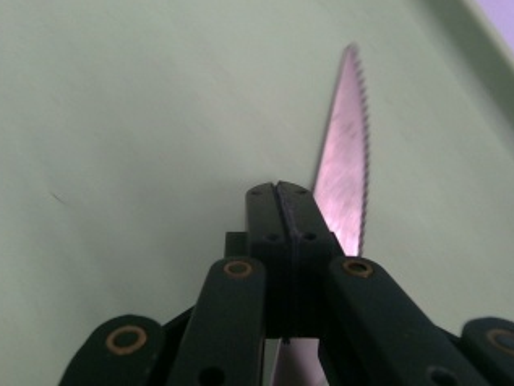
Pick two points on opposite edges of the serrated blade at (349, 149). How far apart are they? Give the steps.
Real size ≈ 1.4 cm
Endpoints: (323, 147), (367, 151)
Size in the image = √((367 − 323)² + (151 − 147)²) = 44 px
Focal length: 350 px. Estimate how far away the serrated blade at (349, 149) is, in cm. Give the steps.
Distance from the camera = focal length × real size ÷ size in the image = 350 × 1.4 ÷ 44 = 11.1 cm
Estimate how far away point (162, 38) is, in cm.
12.2
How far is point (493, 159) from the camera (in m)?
0.107
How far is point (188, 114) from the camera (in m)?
0.119
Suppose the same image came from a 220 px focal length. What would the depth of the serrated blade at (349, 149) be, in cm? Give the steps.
Distance from the camera = focal length × real size ÷ size in the image = 220 × 1.4 ÷ 44 = 7.0 cm
